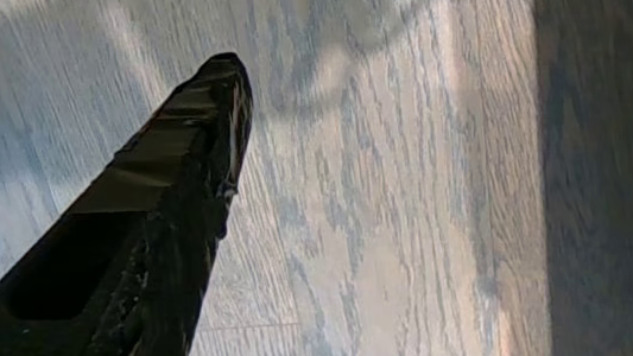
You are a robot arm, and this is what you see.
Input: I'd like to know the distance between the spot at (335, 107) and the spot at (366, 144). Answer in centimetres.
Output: Close to 2.9 cm.
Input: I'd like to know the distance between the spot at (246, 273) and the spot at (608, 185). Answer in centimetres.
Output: Close to 23.2 cm.
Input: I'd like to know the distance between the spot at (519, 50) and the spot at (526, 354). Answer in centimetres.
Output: Close to 21.9 cm.
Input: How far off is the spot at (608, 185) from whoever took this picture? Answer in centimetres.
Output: Around 43.5 cm.
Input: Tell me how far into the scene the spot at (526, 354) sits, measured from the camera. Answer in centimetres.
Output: About 50.6 cm from the camera.
